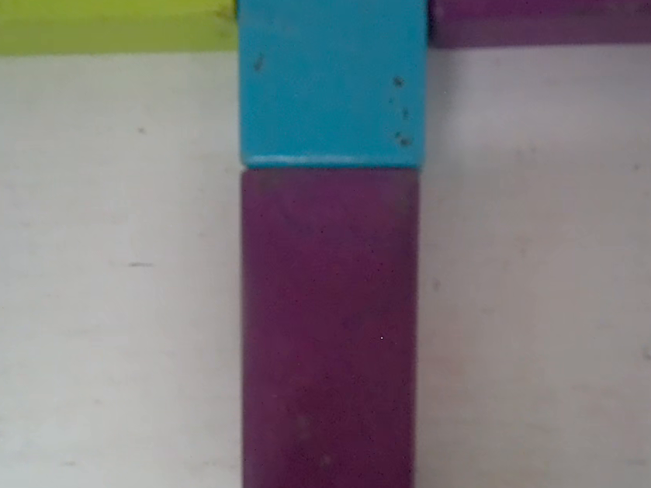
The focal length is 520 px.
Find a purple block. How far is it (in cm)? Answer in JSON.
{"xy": [328, 223], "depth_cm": 8.1}
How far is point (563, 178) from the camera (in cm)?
9.0
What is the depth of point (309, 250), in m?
0.082
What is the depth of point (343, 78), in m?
0.078
